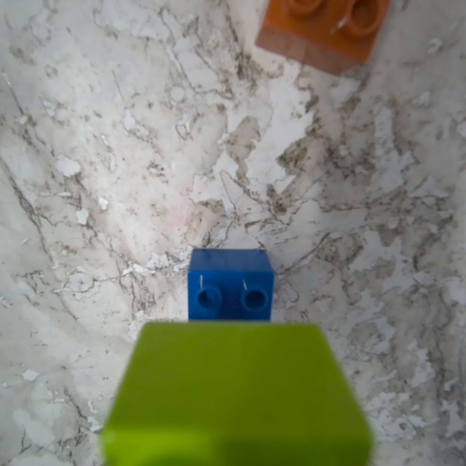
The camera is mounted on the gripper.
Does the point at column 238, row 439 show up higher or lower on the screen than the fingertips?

The point at column 238, row 439 is lower in the camera image.

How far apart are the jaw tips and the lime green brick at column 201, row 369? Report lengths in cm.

About 4.9 cm straight-line.

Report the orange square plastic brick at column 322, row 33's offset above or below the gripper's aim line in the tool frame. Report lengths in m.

Go 0.101 m up.

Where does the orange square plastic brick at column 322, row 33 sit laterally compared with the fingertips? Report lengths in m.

Probably 0.028 m to the right.

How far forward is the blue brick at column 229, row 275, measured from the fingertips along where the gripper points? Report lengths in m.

Approximately 0.016 m.

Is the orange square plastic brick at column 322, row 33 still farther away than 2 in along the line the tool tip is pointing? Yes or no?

no

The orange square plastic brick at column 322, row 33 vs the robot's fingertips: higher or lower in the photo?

The orange square plastic brick at column 322, row 33 is higher in the photo.

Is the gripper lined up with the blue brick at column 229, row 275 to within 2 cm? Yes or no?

no

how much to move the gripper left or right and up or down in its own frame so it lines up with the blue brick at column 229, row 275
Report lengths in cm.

The gripper should go 0.4 cm to the right and 3.2 cm up.

